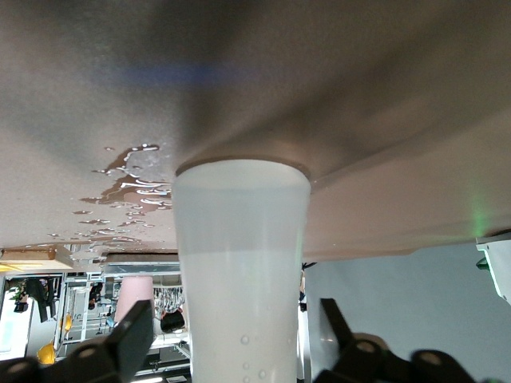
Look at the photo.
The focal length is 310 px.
In the wrist view, the vertical jog that puts the tool tip in line with the sauce at pixel x=140, y=190 is 60 millimetres up.
Seen from the wrist camera, the sauce at pixel x=140, y=190 is offset from the fingertips by 55 millimetres left.
The axial distance from the jaws to the sauce at pixel x=140, y=190 is 16 millimetres.
